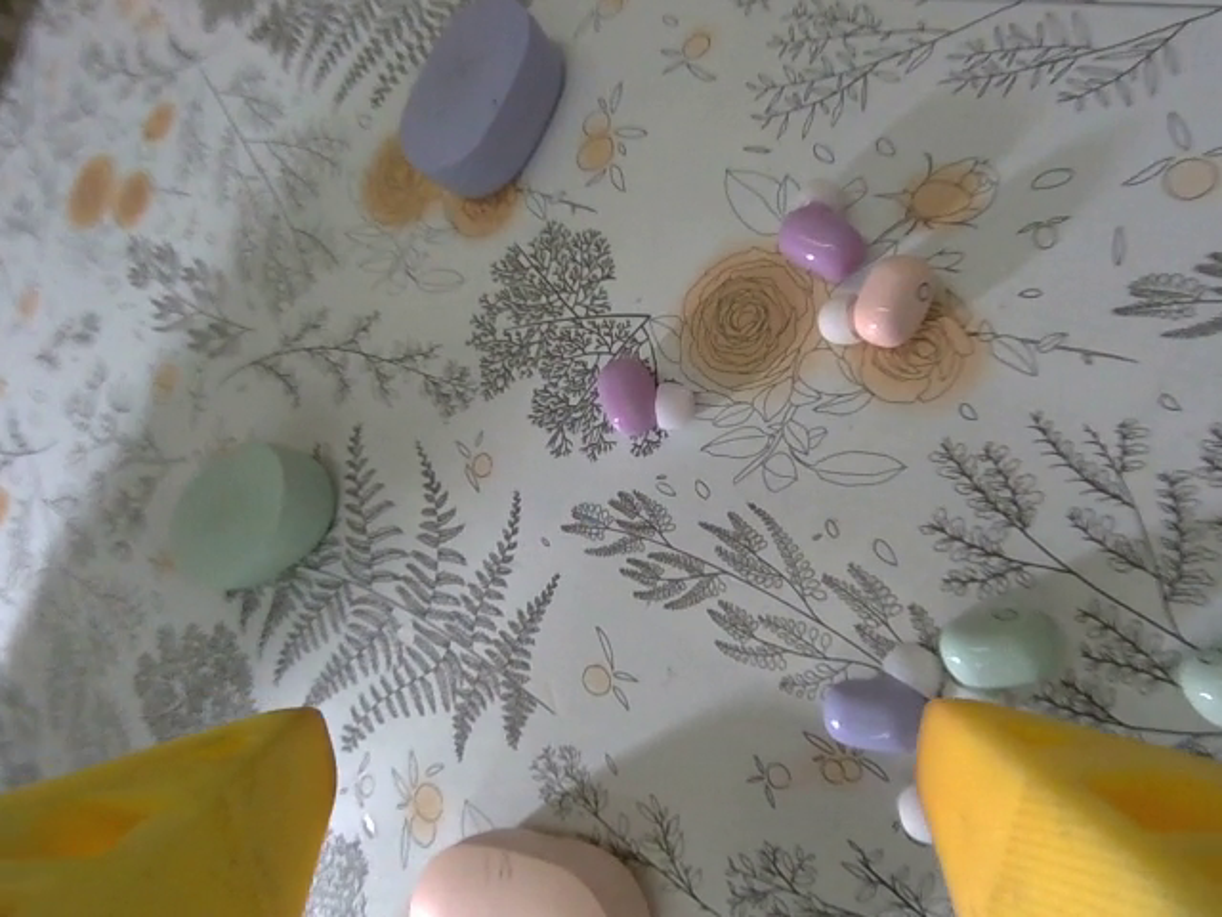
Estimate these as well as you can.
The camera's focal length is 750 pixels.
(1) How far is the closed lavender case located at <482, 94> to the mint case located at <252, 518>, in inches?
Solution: 5.9 inches
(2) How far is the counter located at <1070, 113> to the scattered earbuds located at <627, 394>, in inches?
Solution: 4.8 inches
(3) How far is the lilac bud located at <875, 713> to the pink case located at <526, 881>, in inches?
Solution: 3.5 inches
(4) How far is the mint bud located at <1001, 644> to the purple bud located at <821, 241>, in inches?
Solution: 3.8 inches
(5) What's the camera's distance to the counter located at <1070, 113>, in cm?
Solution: 17.0 centimeters
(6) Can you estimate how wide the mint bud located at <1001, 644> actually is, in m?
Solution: 0.016 meters
